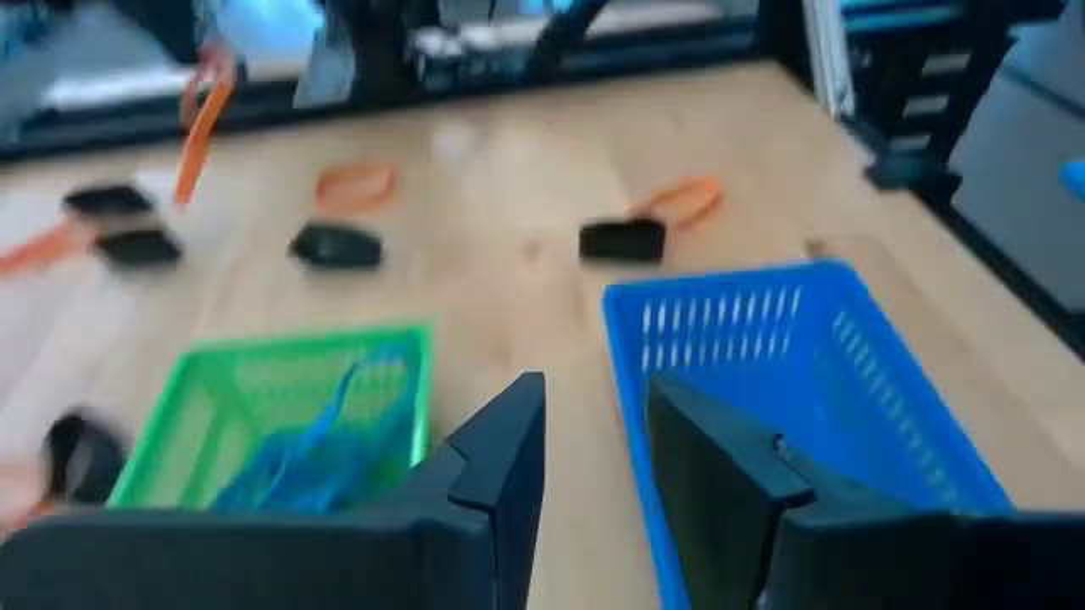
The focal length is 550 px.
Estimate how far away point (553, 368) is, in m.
0.29
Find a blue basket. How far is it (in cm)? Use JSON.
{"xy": [773, 338], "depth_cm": 27.0}
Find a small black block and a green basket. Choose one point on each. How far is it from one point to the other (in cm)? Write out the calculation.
Small black block: pixel (616, 239), depth ≈ 32.8 cm
Green basket: pixel (250, 388), depth ≈ 25.3 cm
Difference across the image ≈ 19.5 cm
Depth difference = 32.8 - 25.3 = 7.5 cm
Distance = √(difference across the image² + depth difference²) = √(19.5² + 7.5²) = 20.9 cm
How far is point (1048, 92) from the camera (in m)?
1.80
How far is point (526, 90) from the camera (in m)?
0.50
